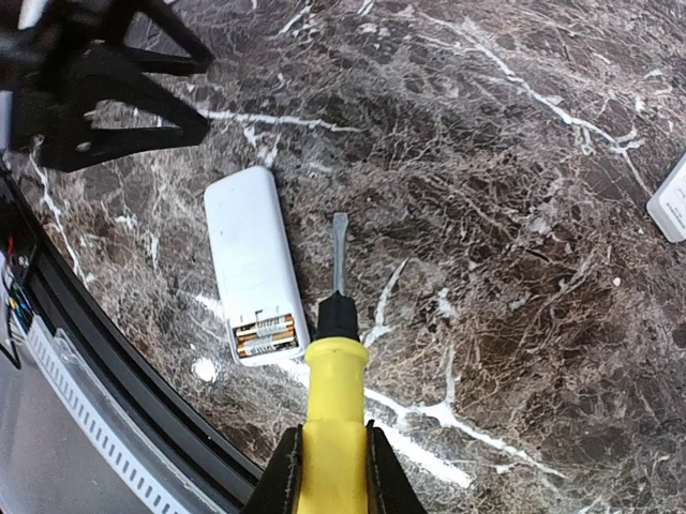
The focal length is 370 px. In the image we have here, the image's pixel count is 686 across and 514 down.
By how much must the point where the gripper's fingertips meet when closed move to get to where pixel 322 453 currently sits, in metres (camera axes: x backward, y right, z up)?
(0.015, -0.003, 0.006)

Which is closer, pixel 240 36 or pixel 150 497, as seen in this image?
pixel 150 497

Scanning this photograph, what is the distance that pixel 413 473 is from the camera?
206mm

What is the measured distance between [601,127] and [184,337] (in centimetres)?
34.6

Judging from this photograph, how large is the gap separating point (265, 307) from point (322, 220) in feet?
0.227

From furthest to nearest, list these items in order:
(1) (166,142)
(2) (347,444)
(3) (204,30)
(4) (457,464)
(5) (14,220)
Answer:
1. (5) (14,220)
2. (3) (204,30)
3. (4) (457,464)
4. (1) (166,142)
5. (2) (347,444)

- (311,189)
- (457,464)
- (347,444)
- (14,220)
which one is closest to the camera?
(347,444)

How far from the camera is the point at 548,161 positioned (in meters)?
0.209

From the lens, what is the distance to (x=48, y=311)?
32.0cm

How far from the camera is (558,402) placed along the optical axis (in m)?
0.188

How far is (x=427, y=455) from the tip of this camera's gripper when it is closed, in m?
0.147

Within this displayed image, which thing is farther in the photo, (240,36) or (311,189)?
(240,36)

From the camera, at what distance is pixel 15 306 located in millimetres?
341

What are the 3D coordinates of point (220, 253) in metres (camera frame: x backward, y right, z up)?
(-0.245, -0.077, 0.003)

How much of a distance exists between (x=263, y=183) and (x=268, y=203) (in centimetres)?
1.6

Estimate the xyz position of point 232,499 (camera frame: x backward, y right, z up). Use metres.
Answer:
(-0.236, -0.079, -0.188)

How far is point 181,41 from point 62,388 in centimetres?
35.0

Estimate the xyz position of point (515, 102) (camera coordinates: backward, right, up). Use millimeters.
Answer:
(-220, 127, 109)

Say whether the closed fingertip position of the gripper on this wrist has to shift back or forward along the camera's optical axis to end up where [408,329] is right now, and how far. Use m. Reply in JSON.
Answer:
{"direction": "forward", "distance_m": 0.128}

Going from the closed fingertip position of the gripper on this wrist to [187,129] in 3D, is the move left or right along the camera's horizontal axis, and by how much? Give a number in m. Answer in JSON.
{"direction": "left", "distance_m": 0.072}

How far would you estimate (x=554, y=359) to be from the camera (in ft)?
0.634

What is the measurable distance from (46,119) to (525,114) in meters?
0.278

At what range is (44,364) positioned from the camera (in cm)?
31.0

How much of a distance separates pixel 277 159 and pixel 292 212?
44 mm

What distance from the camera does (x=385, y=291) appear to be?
228 millimetres

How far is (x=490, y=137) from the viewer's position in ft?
0.729

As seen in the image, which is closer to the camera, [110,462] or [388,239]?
[388,239]
